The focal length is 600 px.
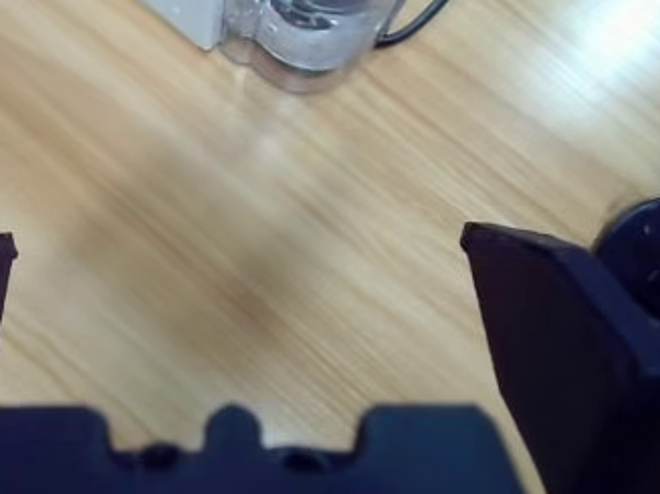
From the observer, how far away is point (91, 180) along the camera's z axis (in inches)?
11.63

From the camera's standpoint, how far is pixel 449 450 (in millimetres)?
54

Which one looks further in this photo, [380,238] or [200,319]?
[380,238]

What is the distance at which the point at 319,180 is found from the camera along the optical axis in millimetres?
325

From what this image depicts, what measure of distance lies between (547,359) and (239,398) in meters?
0.21

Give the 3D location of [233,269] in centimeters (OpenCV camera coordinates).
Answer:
(-4.9, 1.1, 30.3)

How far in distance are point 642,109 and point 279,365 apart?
259 mm

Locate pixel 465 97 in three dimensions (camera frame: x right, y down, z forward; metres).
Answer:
(0.074, -0.084, 0.357)

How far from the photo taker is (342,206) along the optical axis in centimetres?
32.5

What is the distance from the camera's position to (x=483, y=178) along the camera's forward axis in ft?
1.14

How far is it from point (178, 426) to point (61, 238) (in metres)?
0.11

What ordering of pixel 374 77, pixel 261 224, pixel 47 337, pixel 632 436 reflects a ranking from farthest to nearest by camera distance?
pixel 374 77
pixel 261 224
pixel 47 337
pixel 632 436

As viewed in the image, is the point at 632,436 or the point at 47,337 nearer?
the point at 632,436

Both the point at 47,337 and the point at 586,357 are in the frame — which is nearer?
the point at 586,357

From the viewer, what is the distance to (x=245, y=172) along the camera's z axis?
0.32 metres

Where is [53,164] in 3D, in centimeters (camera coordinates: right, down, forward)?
(-14.2, -4.3, 29.3)

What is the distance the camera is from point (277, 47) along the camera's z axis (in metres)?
0.30

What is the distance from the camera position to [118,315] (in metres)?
0.28

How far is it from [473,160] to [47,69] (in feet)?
0.78

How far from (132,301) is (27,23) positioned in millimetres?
164

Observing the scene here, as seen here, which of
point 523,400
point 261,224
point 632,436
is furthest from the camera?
point 261,224

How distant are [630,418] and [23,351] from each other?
264 millimetres

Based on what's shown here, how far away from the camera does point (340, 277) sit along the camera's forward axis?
31.6cm
